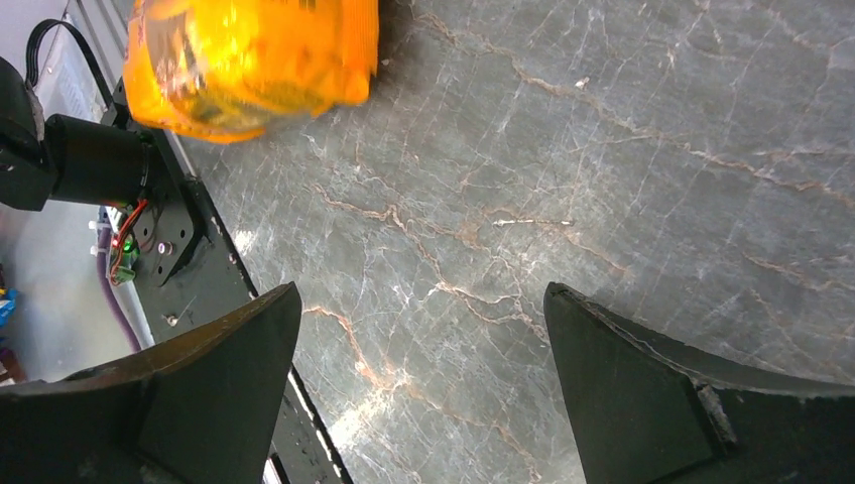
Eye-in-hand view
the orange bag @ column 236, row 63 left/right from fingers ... 7.7 centimeters left.
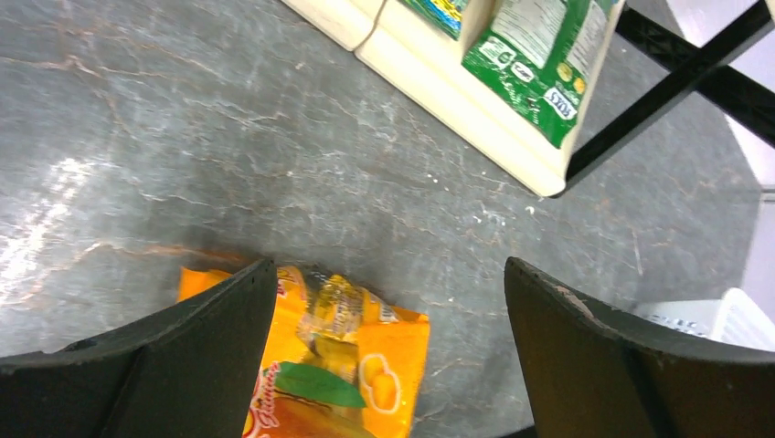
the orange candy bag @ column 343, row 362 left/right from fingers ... 2.8 centimeters left.
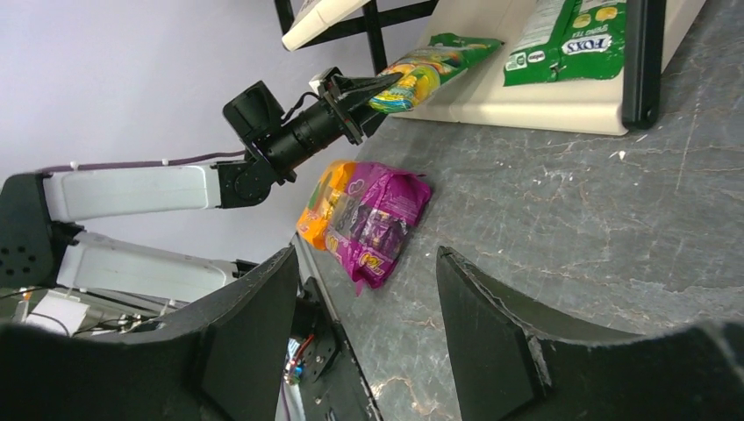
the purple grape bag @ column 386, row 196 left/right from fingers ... 2.2 centimeters right.
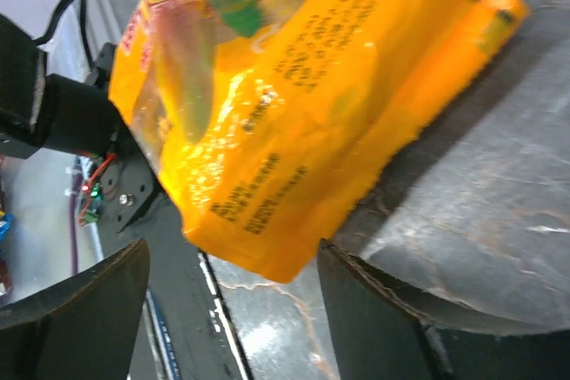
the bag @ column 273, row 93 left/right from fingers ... 1.4 centimeters right.
